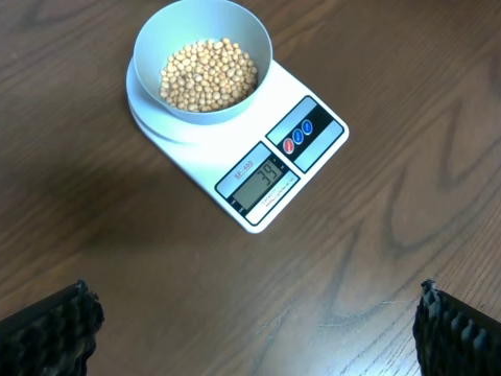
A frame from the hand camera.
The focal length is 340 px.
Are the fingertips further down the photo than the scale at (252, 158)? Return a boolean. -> true
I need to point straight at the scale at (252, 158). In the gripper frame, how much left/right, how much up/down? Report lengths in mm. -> left by 8 millimeters, down by 49 millimeters
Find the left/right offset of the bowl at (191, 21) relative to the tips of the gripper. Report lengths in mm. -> left by 65 millimeters
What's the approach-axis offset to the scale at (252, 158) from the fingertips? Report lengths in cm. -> 24.3 centimeters
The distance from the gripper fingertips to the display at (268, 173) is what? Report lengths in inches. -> 9.6 inches
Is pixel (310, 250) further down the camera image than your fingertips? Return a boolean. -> false
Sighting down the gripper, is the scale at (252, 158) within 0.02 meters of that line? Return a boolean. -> false
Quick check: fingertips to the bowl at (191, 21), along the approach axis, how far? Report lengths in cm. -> 28.9 centimeters
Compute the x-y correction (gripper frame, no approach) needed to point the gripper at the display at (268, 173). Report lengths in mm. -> right by 9 millimeters, down by 63 millimeters
